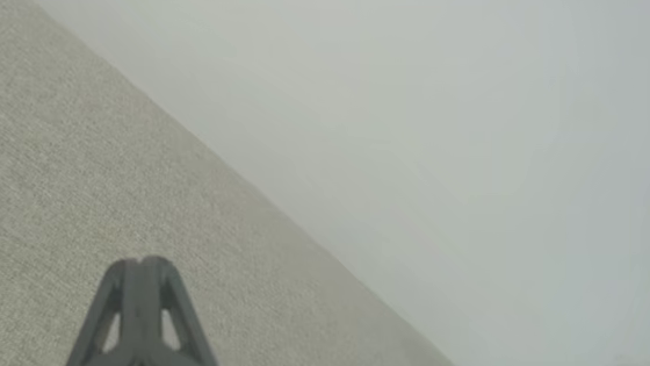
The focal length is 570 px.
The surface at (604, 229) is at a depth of 81 centimeters.
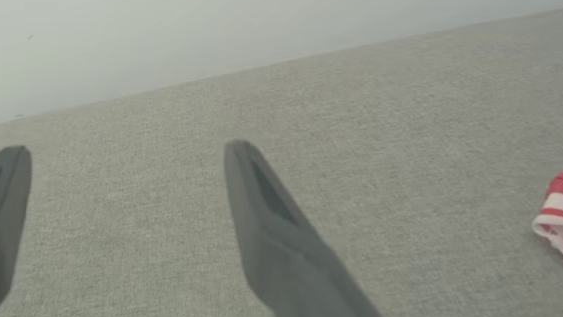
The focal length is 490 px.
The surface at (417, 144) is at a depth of 34 centimeters.
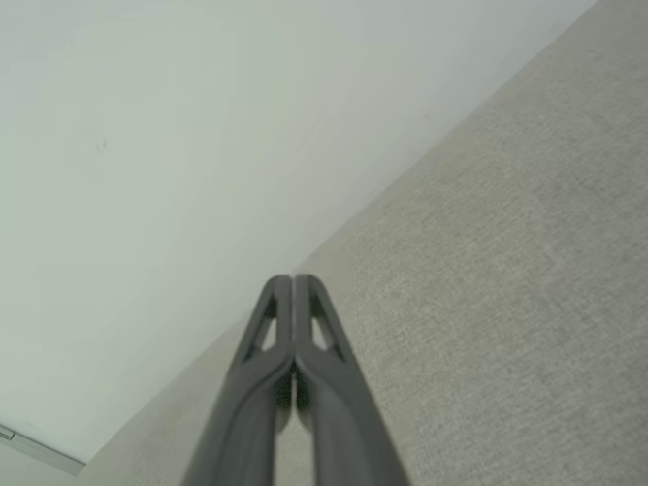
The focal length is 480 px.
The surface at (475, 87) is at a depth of 59 centimeters.
